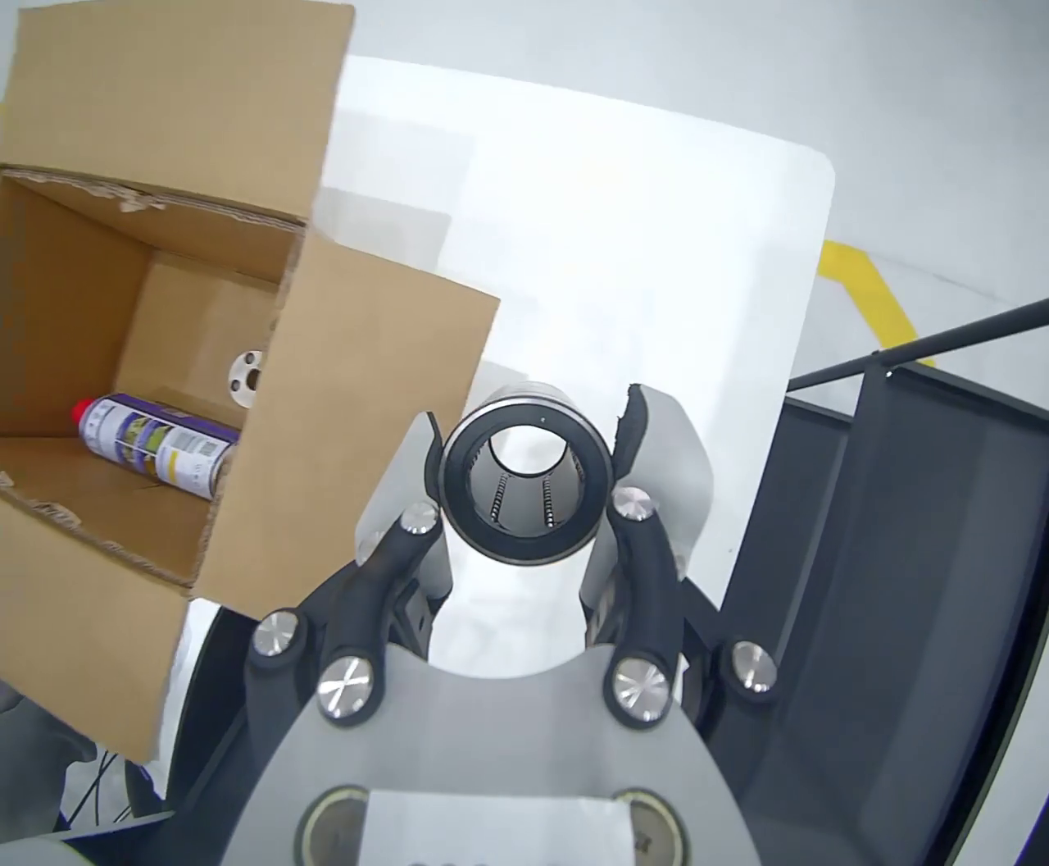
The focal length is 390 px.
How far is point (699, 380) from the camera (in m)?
0.353
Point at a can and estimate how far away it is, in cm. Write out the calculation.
Pixel: (158, 444)
Endpoints: (141, 474), (164, 411)
Apparent size = √((164 − 141)² + (474 − 411)²) = 67 px
Physical size ≈ 5.8 cm
Depth = focal length × physical size / apparent size = 390 × 5.8 / 67 = 33.8 cm
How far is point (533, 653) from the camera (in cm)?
36.2
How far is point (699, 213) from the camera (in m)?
0.357
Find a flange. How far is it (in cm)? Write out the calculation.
Pixel: (244, 379)
Endpoints: (238, 404), (248, 351)
Apparent size = √((248 − 238)² + (404 − 351)²) = 54 px
Physical size ≈ 5.2 cm
Depth = focal length × physical size / apparent size = 390 × 5.2 / 54 = 37.6 cm
